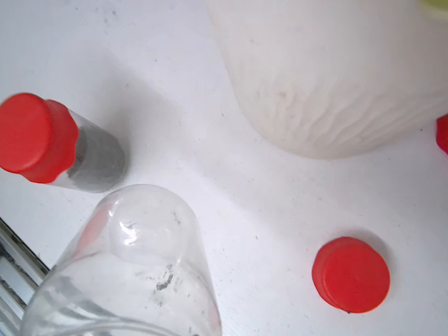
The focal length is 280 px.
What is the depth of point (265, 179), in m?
0.323
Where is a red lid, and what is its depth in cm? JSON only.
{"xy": [33, 131], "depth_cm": 22.9}
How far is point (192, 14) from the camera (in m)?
0.352
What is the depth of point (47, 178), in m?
0.246
